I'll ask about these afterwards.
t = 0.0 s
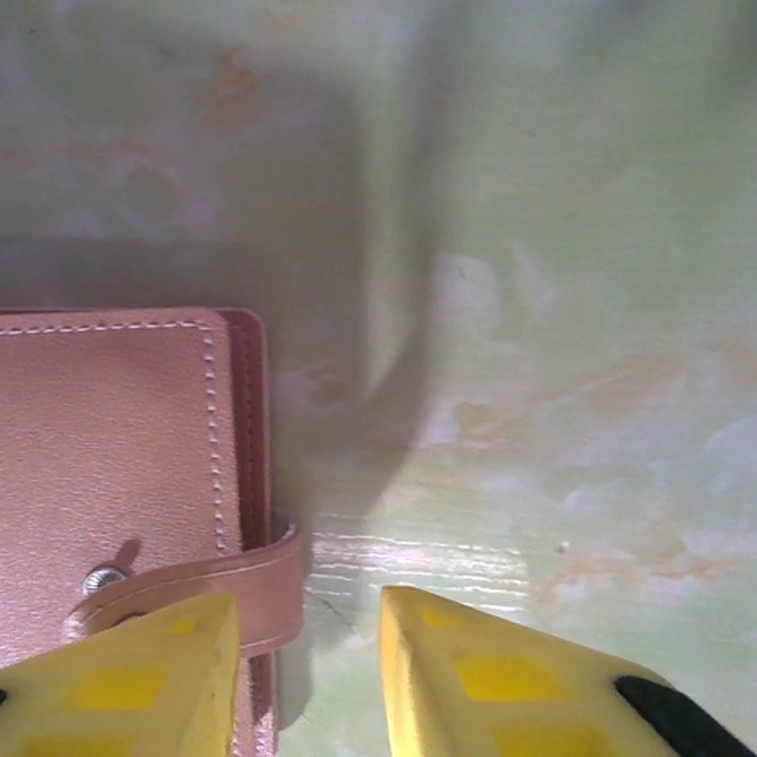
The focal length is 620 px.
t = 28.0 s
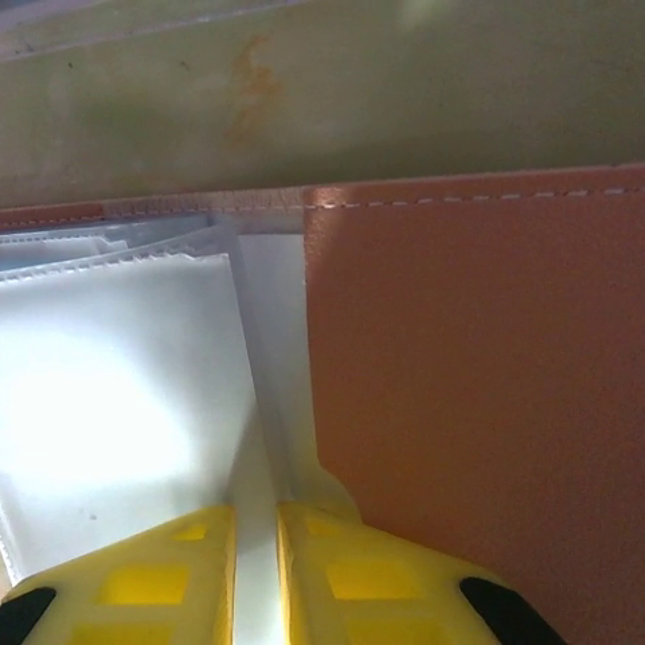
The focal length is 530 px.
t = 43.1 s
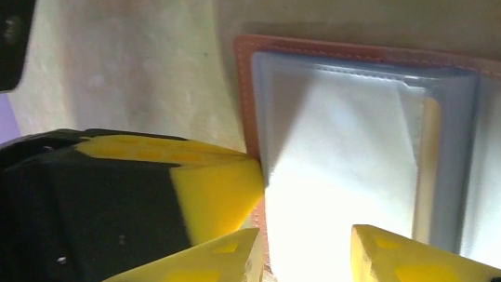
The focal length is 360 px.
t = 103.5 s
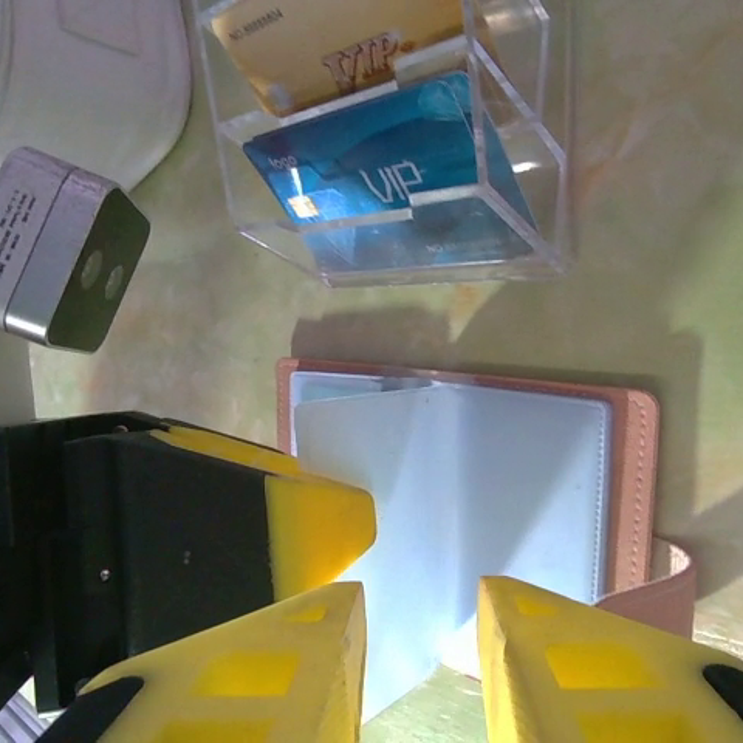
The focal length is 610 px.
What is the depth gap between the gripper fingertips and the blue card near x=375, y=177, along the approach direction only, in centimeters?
About 12.2 cm.
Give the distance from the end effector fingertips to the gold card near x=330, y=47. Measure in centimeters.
Distance is 15.6 cm.
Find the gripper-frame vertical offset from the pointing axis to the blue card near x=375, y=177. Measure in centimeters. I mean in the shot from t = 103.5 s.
Offset is 4.9 cm up.
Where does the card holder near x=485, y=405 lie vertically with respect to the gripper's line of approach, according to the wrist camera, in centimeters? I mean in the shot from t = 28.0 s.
It's 3.2 cm up.
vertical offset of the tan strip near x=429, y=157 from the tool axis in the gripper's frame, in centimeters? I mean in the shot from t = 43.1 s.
Shift 2.5 cm up to line up.
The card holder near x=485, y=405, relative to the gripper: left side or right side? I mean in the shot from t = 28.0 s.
Hmm, right.
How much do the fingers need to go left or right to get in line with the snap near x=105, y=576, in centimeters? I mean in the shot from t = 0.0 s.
That's 3.8 cm to the left.
